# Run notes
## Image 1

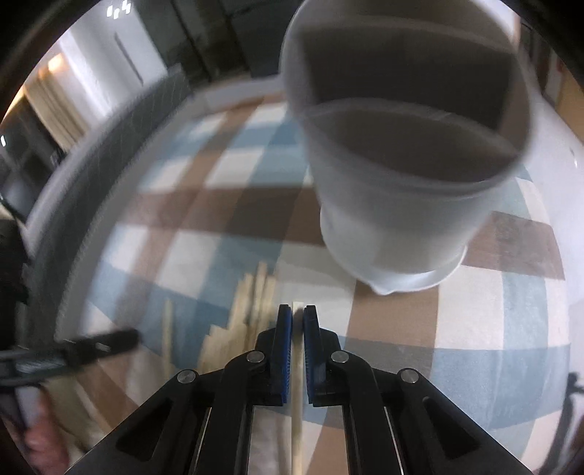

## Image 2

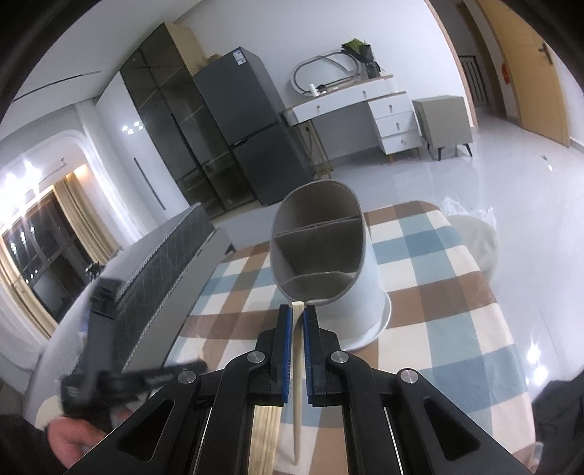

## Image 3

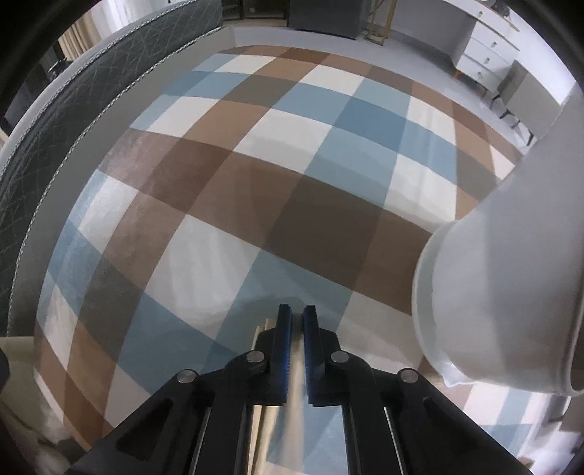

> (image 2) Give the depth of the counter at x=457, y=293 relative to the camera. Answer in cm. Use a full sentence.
The depth at the counter at x=457, y=293 is 24.4 cm.
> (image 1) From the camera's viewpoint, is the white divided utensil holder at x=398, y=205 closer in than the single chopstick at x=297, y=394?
Yep
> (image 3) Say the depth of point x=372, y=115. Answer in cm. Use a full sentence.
The estimated depth of point x=372, y=115 from the camera is 17.8 cm.
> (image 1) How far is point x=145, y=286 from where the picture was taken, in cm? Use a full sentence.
From the lens, point x=145, y=286 is about 20.2 cm away.
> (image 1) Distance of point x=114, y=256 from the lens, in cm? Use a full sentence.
Along the camera's viewing axis, point x=114, y=256 is 24.1 cm out.
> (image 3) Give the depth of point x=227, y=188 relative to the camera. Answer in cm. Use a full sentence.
The distance between the lens and point x=227, y=188 is 14.8 cm.
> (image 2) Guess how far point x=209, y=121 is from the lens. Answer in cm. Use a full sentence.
The image puts point x=209, y=121 at a depth of 162.7 cm.
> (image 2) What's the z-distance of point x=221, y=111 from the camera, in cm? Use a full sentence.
The camera is separated from point x=221, y=111 by 146.5 cm.
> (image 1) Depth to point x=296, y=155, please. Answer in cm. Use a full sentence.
Seen from the camera, point x=296, y=155 lies at a depth of 23.7 cm.
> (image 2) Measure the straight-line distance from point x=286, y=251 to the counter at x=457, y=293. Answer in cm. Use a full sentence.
Going straight from point x=286, y=251 to the counter at x=457, y=293 covers 23.3 cm.
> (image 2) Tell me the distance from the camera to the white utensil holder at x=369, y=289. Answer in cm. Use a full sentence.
The white utensil holder at x=369, y=289 sits 21.0 cm from the camera.
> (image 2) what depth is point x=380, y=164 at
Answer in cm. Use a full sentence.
In camera coordinates, point x=380, y=164 has a depth of 172.0 cm.
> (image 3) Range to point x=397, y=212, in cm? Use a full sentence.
The z-distance from the camera to point x=397, y=212 is 14.6 cm.
